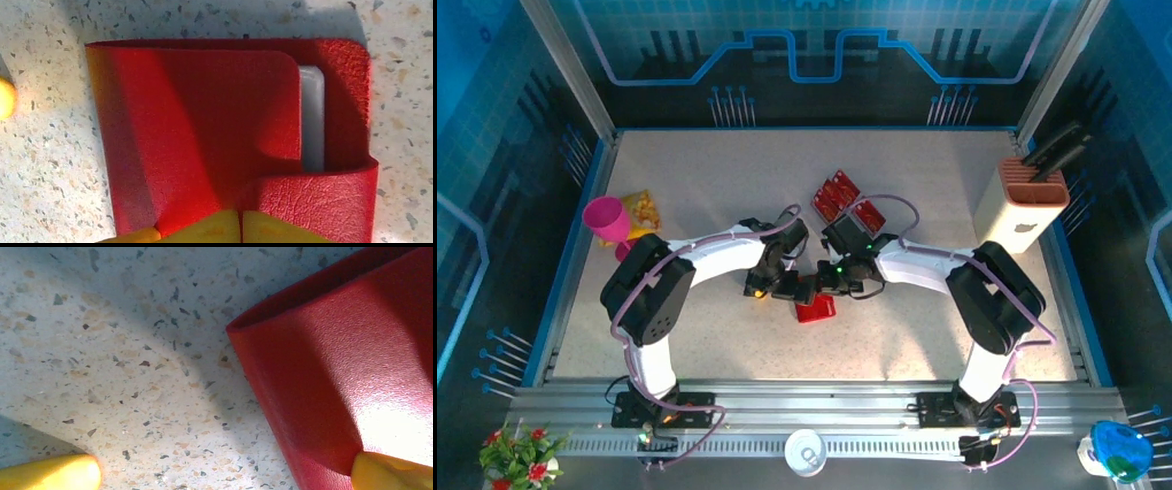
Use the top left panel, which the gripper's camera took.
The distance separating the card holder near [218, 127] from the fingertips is 2.7 centimetres.
